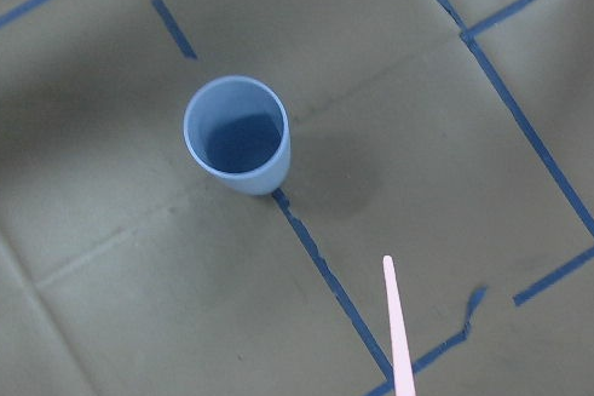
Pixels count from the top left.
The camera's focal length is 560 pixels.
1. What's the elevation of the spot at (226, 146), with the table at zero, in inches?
Around 0.8 in.
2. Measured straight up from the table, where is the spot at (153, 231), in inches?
Around 0.0 in.
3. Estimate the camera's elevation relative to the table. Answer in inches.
Around 20.7 in.
